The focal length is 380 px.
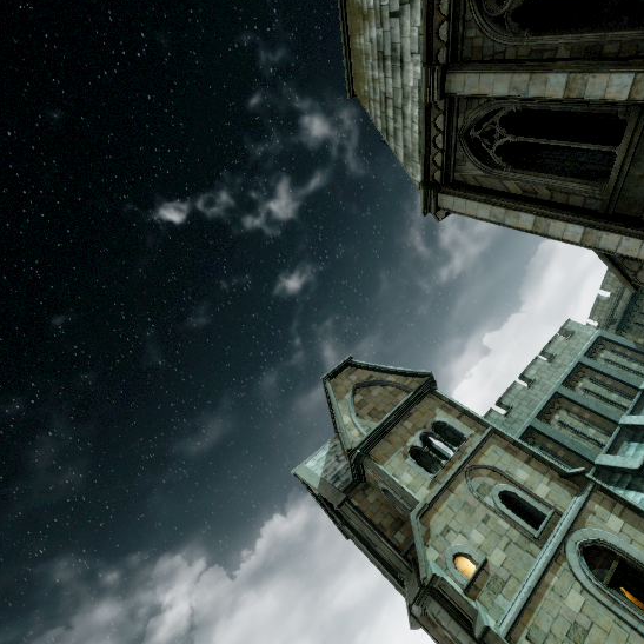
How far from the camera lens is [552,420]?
69.2ft

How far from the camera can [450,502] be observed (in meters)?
16.4

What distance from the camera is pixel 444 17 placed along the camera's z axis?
9727mm

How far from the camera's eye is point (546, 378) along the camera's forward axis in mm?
23041

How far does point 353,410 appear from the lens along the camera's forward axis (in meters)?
20.7

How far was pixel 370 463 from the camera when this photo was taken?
1831cm

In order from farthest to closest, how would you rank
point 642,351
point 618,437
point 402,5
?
point 642,351 > point 618,437 > point 402,5

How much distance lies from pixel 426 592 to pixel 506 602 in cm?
333

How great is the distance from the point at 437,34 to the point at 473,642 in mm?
20692

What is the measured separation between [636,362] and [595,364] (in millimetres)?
2581

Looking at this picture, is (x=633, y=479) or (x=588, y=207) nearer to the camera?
(x=588, y=207)

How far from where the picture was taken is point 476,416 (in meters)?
19.1

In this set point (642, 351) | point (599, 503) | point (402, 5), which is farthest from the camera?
point (642, 351)

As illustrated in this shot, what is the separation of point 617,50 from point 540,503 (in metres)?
16.1

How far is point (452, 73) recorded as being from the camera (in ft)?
33.1

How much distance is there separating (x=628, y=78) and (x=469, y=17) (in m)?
4.38

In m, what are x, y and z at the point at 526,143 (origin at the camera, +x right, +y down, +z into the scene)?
(8.16, -7.05, 14.60)

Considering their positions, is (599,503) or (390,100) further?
(599,503)

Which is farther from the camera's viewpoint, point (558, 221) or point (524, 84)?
point (558, 221)

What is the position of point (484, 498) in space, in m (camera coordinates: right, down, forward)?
(7.25, 7.82, 16.31)

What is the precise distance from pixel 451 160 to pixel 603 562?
15678 mm

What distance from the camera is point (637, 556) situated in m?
13.5

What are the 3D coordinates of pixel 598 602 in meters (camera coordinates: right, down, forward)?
(9.78, 9.86, 12.79)
